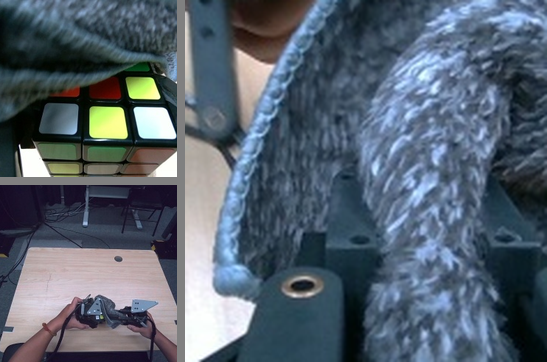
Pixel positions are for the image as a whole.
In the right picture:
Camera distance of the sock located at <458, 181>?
7.9 centimeters
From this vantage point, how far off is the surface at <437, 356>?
6.5 centimeters
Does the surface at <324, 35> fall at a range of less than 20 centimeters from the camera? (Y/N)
Y
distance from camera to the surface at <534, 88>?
8.5 centimeters
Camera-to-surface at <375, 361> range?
6.9 centimeters
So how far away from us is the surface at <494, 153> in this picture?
8.4 centimeters
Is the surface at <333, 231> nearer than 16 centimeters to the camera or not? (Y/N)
Y
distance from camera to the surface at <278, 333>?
6.1 centimeters
